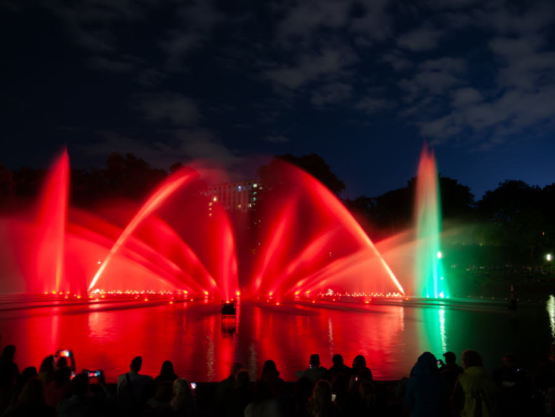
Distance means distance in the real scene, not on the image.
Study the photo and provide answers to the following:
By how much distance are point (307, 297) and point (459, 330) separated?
1215 inches

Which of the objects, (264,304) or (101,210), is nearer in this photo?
(264,304)

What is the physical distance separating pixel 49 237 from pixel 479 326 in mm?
45439

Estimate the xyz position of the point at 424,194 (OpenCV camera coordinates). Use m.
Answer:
(19.02, -1.74, 62.43)

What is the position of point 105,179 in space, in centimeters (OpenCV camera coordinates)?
(-2111, -358, 5853)

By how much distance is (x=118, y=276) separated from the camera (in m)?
63.2

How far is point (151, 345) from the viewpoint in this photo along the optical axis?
15477 mm

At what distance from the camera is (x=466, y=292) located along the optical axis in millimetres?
54598

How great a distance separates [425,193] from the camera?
61642 millimetres

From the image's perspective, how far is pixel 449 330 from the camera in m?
21.2

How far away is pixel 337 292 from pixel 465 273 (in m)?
17.5

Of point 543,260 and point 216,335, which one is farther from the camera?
point 543,260

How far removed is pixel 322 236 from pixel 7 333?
151ft

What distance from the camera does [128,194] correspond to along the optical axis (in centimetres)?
5793

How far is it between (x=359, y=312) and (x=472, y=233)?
45069 millimetres

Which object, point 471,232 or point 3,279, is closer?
point 3,279

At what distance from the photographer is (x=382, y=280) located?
60.4 m

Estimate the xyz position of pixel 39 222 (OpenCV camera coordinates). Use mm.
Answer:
(-26059, 1477, 51947)

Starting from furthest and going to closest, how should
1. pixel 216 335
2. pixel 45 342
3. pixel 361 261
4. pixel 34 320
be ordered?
pixel 361 261 > pixel 34 320 > pixel 216 335 > pixel 45 342

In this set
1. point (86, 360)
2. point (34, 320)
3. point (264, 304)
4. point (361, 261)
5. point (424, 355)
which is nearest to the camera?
point (424, 355)

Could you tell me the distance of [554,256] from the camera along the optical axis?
232 feet

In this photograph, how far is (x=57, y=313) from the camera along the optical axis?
86.4ft

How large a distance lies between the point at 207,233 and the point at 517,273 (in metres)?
41.1
